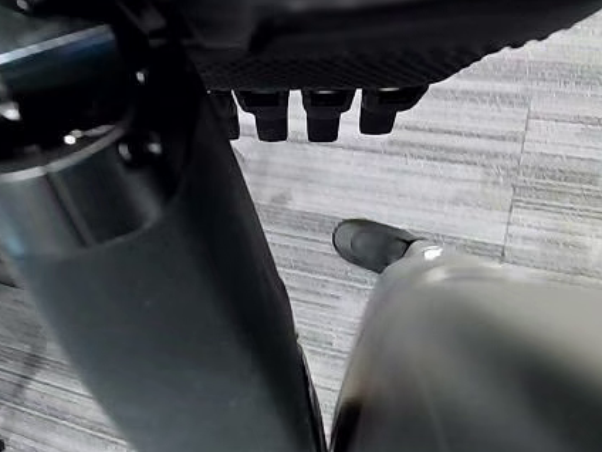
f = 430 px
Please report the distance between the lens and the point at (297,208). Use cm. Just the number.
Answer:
64.4
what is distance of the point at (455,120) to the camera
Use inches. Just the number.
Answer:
24.0
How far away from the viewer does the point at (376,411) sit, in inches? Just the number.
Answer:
5.1
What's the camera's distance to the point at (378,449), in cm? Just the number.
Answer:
12.1
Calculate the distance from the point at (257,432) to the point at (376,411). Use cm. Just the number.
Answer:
7.7
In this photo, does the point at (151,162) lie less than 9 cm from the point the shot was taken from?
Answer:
Yep
